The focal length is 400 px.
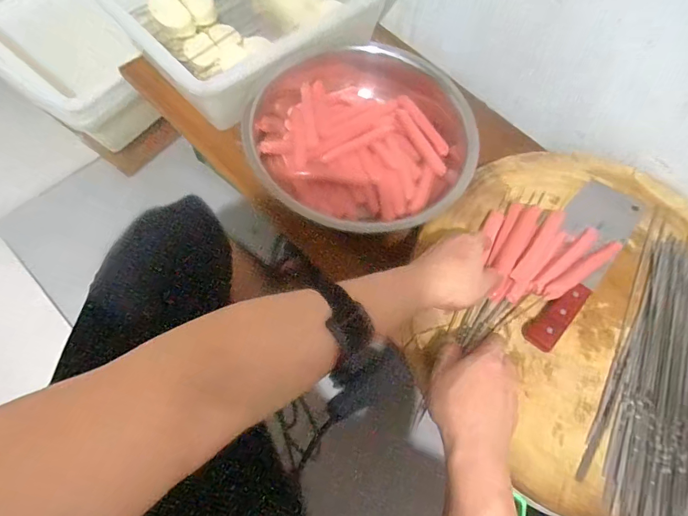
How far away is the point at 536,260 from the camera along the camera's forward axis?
1.610 ft

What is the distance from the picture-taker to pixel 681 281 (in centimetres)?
50.4

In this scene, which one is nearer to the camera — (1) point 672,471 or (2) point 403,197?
(1) point 672,471

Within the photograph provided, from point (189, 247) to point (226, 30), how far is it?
408mm

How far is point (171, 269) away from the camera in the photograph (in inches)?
16.80

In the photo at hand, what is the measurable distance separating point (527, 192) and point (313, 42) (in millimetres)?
364

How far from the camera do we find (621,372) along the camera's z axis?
458 millimetres

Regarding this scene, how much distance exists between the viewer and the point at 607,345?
473 mm

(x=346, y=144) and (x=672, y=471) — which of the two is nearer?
(x=672, y=471)

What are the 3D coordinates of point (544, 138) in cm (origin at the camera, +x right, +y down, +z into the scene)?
(31.4, -18.8, 63.2)

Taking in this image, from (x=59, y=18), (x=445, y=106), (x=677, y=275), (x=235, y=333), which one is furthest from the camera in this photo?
(x=59, y=18)

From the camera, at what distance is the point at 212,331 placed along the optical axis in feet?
0.871

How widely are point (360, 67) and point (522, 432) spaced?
1.908ft

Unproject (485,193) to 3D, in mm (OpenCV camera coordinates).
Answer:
(192, -87, 547)

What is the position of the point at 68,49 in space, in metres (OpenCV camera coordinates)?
(-0.521, -0.395, 0.763)

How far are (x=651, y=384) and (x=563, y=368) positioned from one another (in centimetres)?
9.4

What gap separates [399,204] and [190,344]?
410 mm

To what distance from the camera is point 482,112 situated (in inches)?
26.03

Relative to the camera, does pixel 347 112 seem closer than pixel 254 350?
No

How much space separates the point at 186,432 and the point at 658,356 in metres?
0.507

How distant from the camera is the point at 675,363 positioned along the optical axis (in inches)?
18.12

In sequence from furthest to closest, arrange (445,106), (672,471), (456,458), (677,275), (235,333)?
(445,106) → (677,275) → (672,471) → (456,458) → (235,333)

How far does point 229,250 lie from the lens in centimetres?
45.8
